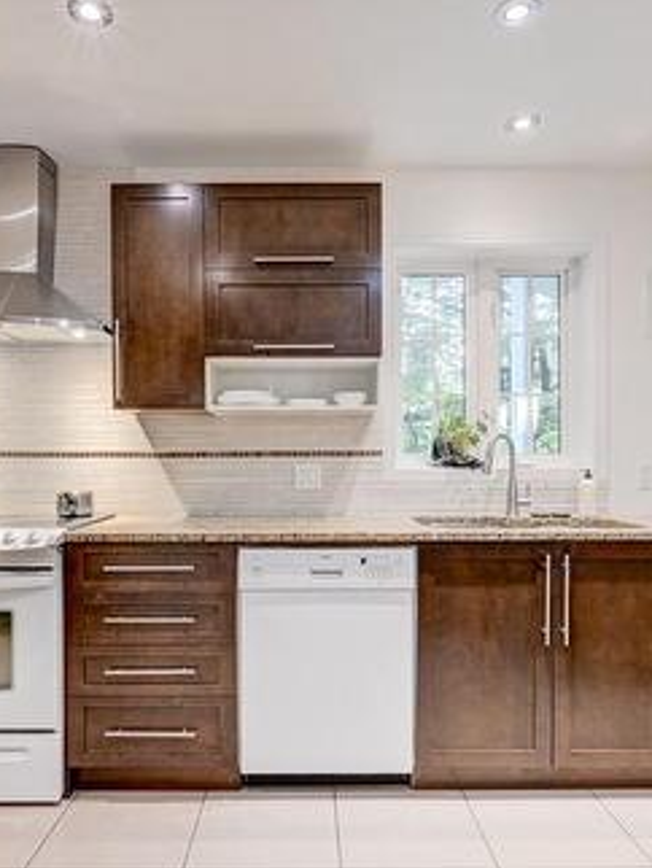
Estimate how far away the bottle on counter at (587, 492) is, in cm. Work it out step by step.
Endpoints: (587, 467), (586, 517)
Actual span ≈ 21.3 cm
Span in the image = √((587 - 586)² + (517 - 467)²) = 50 px
Focal length ≈ 780 px
Distance = focal length · actual span / span in the image = 780 · 21.3 / 50 = 332.3 cm
